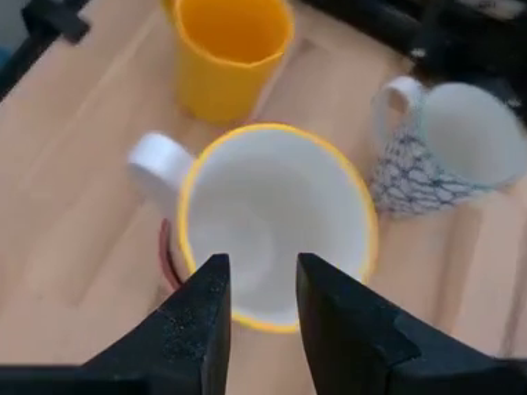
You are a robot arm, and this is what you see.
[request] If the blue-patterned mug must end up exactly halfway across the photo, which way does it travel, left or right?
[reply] left
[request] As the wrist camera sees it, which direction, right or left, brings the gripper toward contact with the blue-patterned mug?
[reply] right
